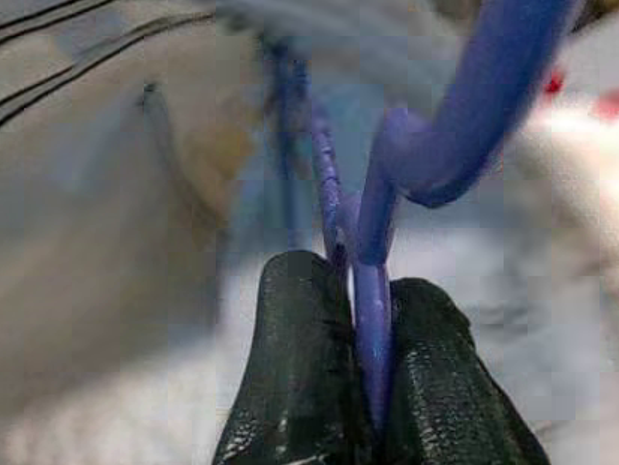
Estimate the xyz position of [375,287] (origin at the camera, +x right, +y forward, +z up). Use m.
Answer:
(0.008, 0.077, -0.007)

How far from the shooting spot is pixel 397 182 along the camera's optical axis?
63 mm

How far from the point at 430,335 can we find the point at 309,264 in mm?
20

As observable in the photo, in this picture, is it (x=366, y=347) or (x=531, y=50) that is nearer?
(x=531, y=50)

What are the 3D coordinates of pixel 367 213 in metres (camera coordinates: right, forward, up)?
(0.007, 0.072, 0.002)

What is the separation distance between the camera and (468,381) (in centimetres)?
6.5

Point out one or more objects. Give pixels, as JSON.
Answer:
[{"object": "purple hanger", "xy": [492, 59]}]

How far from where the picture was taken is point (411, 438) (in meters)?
0.061

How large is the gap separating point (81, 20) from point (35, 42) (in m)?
0.012

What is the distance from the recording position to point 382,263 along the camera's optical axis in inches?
3.09

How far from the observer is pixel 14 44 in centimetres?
13.6

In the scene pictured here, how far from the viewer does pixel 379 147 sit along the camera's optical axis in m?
0.064

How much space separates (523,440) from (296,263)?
0.119 ft

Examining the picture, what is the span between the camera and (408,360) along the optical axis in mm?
68

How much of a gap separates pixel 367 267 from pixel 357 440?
2.3 centimetres

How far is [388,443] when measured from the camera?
0.209 ft
